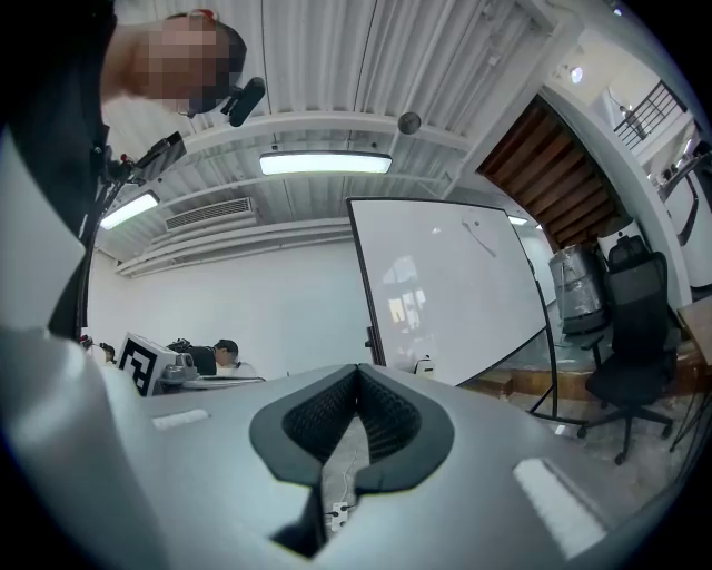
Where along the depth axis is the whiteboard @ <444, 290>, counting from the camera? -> The whiteboard @ <444, 290> sits 0.68 m from the camera.
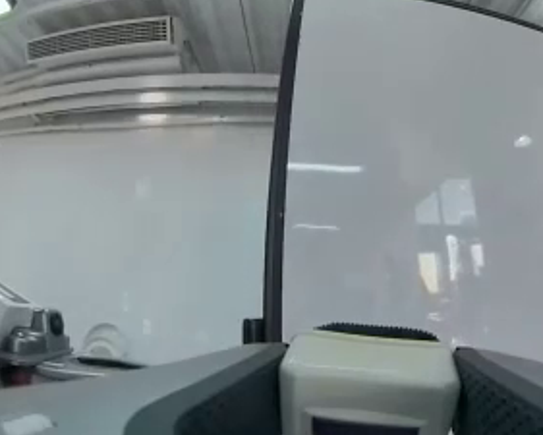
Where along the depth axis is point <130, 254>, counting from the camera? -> Point <130, 254> sits 2.29 m from the camera.
